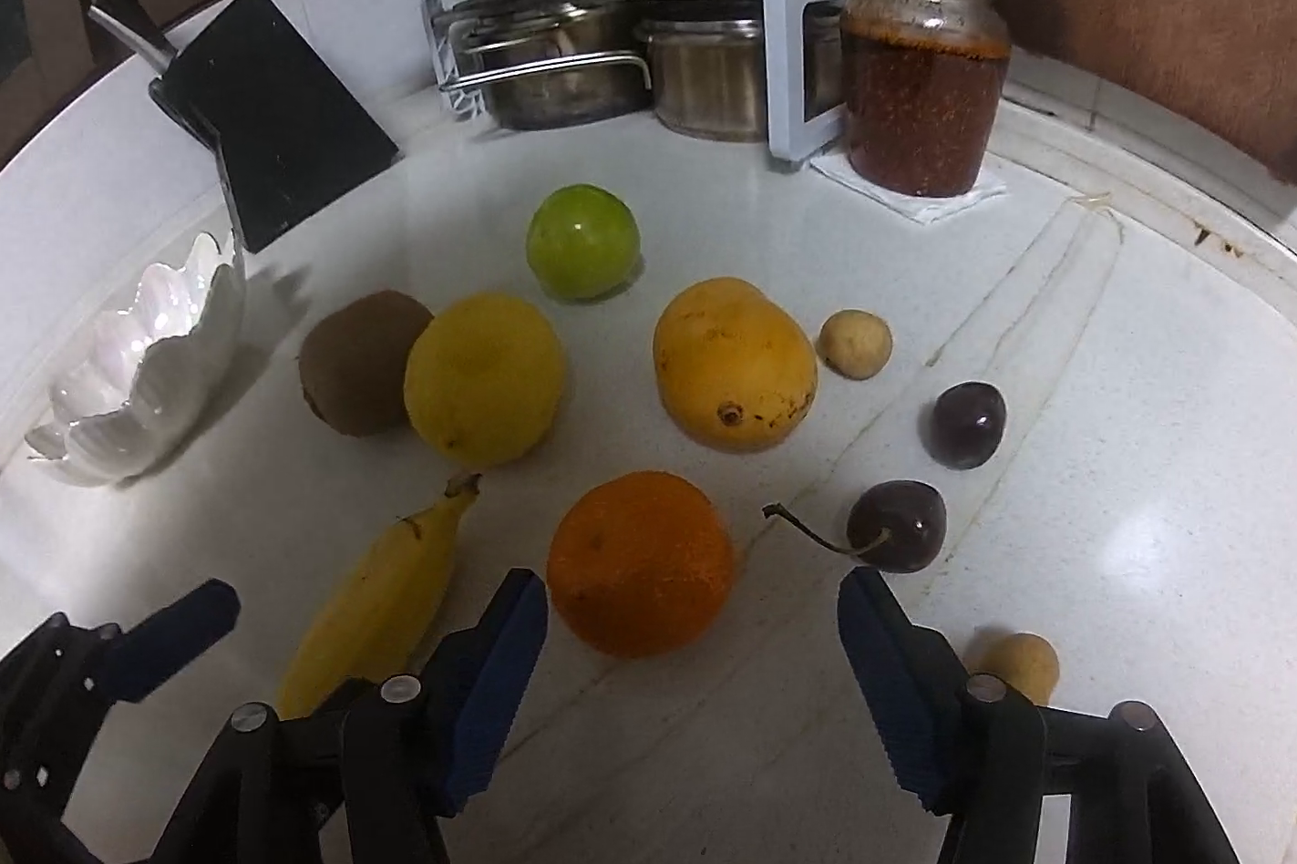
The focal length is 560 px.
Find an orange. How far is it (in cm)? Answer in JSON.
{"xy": [639, 568], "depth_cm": 12.5}
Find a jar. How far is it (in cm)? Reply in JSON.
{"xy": [922, 34], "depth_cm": 22.1}
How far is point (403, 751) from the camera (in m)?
0.061
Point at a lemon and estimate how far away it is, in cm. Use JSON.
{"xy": [488, 366], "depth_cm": 16.6}
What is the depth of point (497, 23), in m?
0.374
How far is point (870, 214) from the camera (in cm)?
29.2
